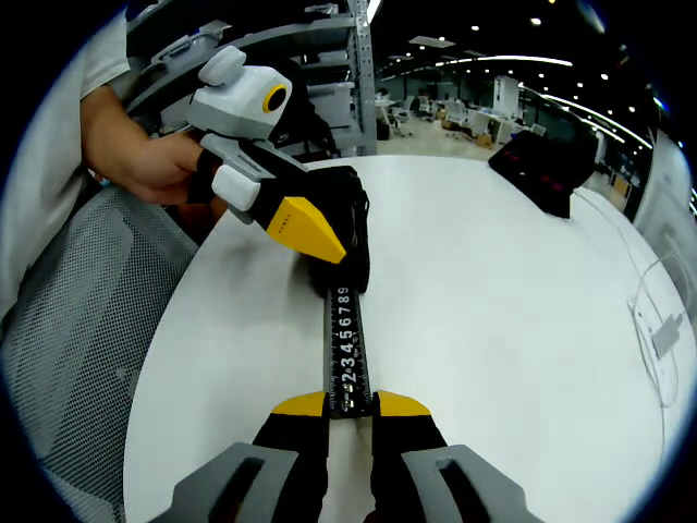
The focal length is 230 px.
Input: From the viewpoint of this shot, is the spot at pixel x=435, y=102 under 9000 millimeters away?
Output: Yep.
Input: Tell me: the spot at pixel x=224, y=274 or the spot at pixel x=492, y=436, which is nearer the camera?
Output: the spot at pixel x=492, y=436
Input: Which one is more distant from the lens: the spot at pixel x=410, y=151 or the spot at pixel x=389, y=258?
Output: I'd go with the spot at pixel x=410, y=151.
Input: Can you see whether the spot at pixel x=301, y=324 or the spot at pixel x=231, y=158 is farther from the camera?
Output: The spot at pixel x=301, y=324 lies farther out.
